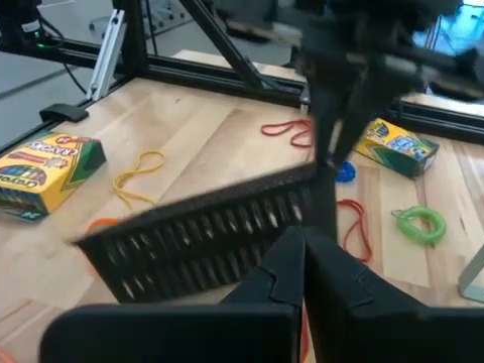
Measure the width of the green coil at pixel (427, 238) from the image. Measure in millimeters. 55 millimeters, roughly.
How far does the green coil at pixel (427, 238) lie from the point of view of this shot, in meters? Its depth is about 0.331 meters.
